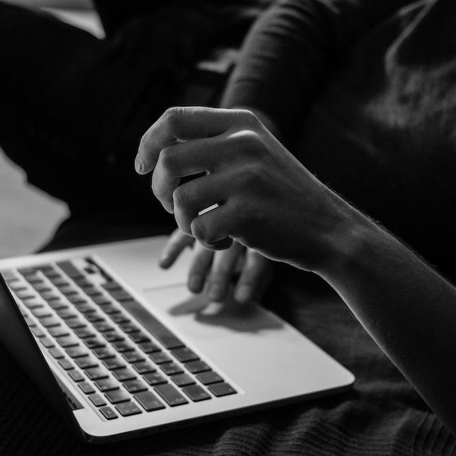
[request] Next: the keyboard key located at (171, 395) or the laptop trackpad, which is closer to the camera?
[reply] That would be the keyboard key.
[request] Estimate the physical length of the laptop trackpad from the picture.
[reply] Best guess, 4.1 in.
